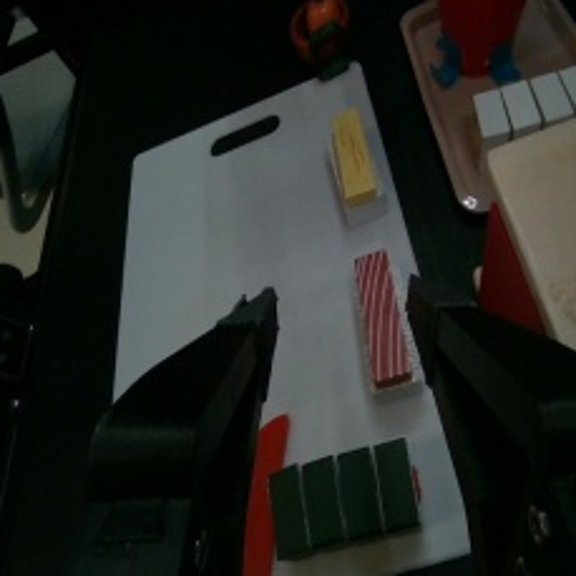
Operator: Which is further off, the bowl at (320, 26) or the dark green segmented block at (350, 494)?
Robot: Farther: the bowl
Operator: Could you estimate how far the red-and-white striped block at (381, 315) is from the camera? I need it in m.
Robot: It's about 0.28 meters away.
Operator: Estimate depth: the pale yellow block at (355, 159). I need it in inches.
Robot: The camera is 13 inches from the pale yellow block at (355, 159).
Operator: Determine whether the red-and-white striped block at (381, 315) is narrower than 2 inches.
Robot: Yes
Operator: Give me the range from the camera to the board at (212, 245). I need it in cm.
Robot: Approximately 38 centimeters.
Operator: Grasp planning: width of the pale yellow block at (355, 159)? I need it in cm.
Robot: 3 centimeters or so.
